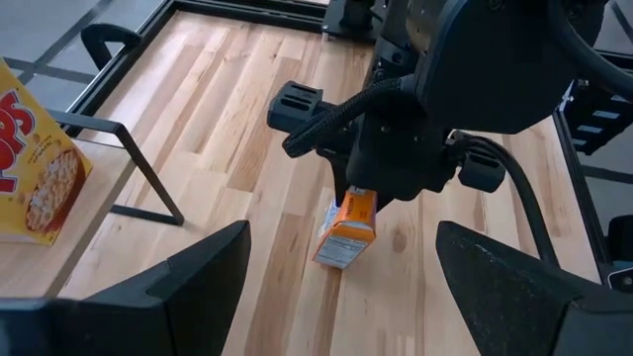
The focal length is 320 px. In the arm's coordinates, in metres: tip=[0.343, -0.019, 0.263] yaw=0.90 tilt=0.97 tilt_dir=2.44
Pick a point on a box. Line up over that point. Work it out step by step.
Box: at (45, 166)
Going straight down, the gripper lands at: (316, 352)
Gap right in the image ≈ -0.192 m
Gap up in the image ≈ 0.084 m
Image right, in the arm's axes = (cos(yaw), sin(yaw)) = (cos(0.90), sin(0.90)) = (0.622, 0.783)
Image up, in the arm's axes = (-sin(yaw), cos(yaw)) = (-0.783, 0.622)
Move = gap right × image right + gap up × image up = -0.192 × (0.622, 0.783) + 0.084 × (-0.783, 0.622) = (-0.185, -0.098) m
Target = tip + move = (0.343, -0.019) + (-0.185, -0.098) = (0.158, -0.117) m
Length of the move = √((-0.185)² + (-0.098)²) = 0.209 m
Lined up before moving (within 0.02 m)? 0.209 ≥ 0.02, so no
